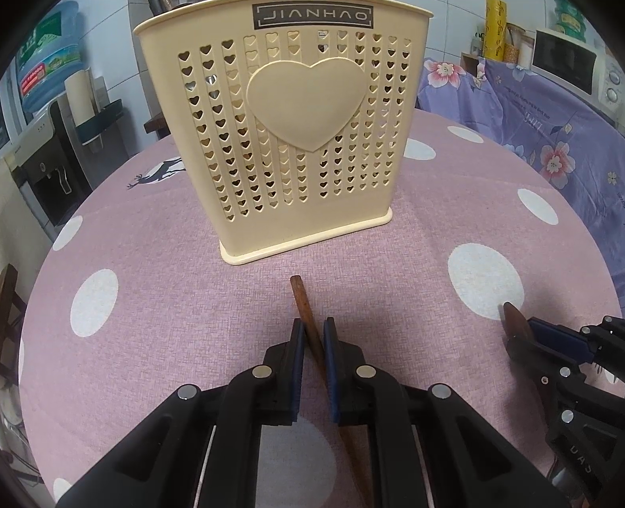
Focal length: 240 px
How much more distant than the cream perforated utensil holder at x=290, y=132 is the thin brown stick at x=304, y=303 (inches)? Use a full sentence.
How much farther the thin brown stick at x=304, y=303 is than the cream perforated utensil holder at x=290, y=132 from the camera: 1.3 inches.

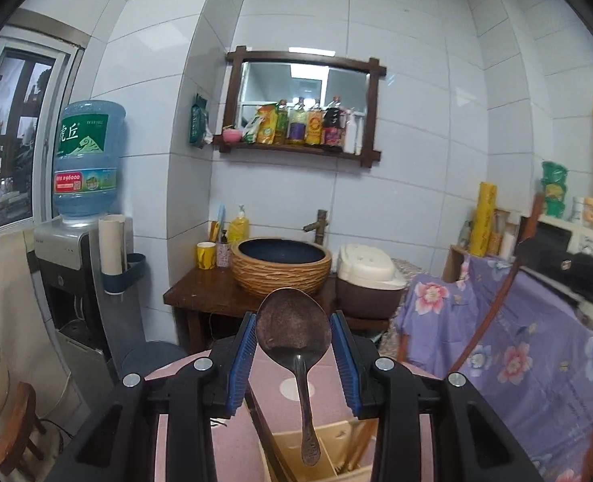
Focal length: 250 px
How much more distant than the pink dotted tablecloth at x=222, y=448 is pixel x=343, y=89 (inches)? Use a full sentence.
How much farther pixel x=343, y=89 is than the pink dotted tablecloth at x=222, y=448 from the camera: 29.8 inches.

